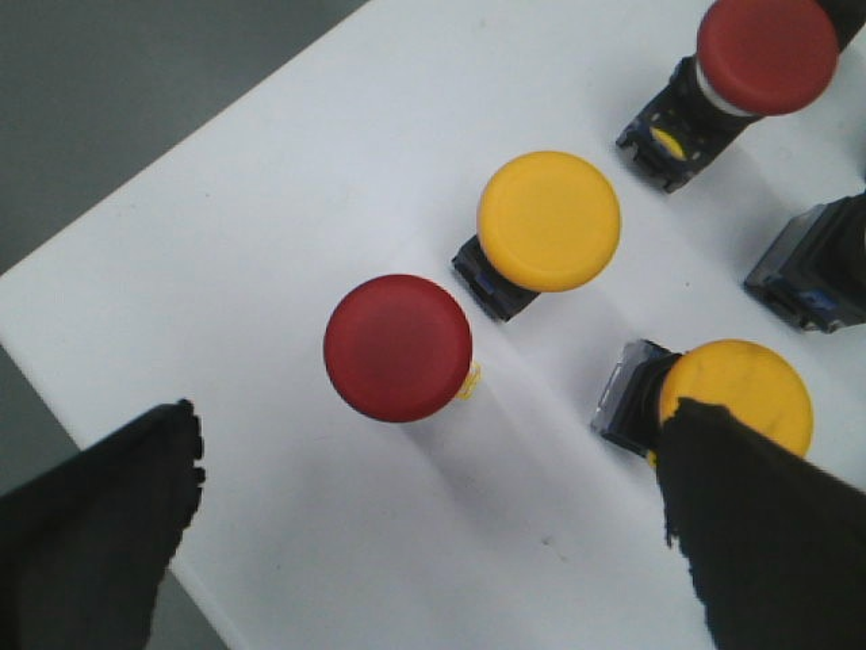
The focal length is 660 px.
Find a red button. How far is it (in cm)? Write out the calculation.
Pixel: (398, 337)
Edge pixels: (324, 348), (471, 348)
Apparent size = 471 - 324 = 147 px
Physical size ≈ 3.8 cm
Distance from the camera = focal length × physical size / apparent size = 660 × 3.8 / 147 = 17.1 cm
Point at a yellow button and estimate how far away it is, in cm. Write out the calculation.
Pixel: (548, 210)
Edge pixels: (478, 222), (619, 222)
Apparent size = 619 - 478 = 141 px
Physical size ≈ 3.7 cm
Distance from the camera = focal length × physical size / apparent size = 660 × 3.7 / 141 = 17.3 cm
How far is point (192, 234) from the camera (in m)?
0.247
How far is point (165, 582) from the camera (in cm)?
23.2
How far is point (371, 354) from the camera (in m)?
0.169
